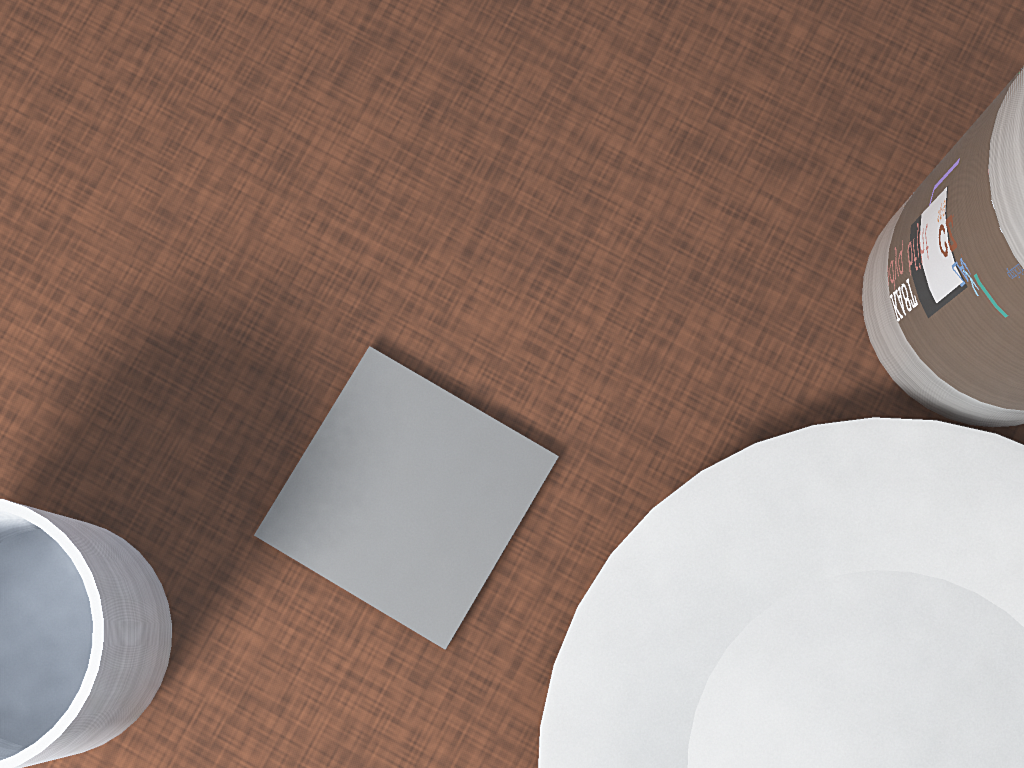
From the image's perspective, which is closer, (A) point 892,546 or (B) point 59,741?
(B) point 59,741

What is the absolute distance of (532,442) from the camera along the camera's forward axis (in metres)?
0.55

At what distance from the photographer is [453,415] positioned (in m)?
0.56

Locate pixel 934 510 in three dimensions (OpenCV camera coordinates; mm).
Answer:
(140, 42, 543)

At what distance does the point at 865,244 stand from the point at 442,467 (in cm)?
16.6

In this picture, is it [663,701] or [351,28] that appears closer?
[663,701]

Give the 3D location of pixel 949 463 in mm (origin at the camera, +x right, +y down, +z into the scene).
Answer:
(144, 26, 540)

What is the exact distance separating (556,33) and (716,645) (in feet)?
0.72

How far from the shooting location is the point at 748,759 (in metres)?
0.54

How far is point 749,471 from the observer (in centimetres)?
53.8

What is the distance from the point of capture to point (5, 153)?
0.57 metres

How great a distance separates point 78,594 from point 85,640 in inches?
0.61

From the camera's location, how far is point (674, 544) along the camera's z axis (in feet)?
1.76

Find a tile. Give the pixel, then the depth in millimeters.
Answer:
[407, 497], 551 millimeters

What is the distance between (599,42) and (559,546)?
0.18 metres

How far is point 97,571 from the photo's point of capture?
47.0 centimetres

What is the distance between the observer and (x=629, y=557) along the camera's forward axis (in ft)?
1.75
